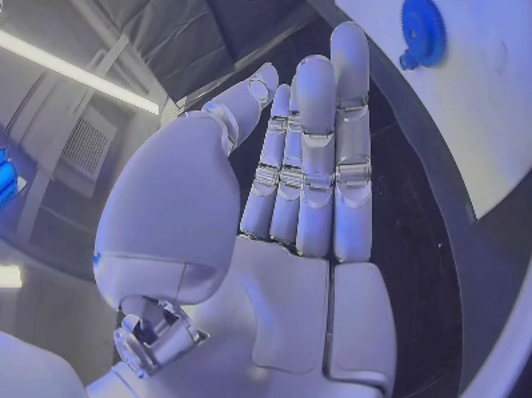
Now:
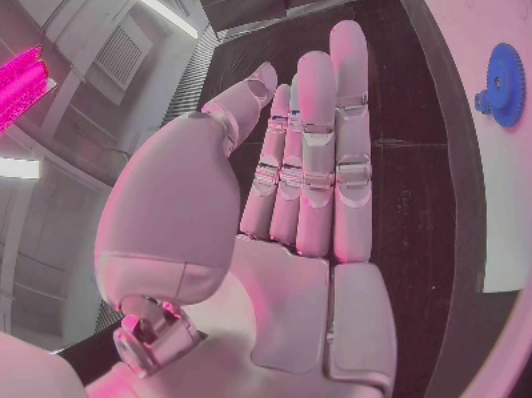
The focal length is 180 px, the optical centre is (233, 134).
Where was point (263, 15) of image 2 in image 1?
[215, 74]
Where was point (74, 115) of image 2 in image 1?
[47, 216]
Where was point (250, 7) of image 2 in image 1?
[201, 72]
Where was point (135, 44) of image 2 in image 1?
[99, 132]
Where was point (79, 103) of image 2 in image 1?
[50, 202]
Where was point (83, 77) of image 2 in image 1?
[51, 175]
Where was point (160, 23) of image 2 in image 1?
[121, 108]
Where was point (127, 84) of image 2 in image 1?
[97, 174]
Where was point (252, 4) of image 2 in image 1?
[202, 69]
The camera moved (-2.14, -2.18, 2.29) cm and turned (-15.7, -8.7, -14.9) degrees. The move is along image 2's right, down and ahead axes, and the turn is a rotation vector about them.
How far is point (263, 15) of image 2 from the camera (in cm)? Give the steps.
Same point in image 1: (215, 74)
Lens distortion: too large to triangulate
Depth by eye ≈ 108.9 cm
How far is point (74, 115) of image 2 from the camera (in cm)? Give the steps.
Same point in image 1: (47, 216)
Lens distortion: too large to triangulate
Depth by eye ≈ 119.7 cm
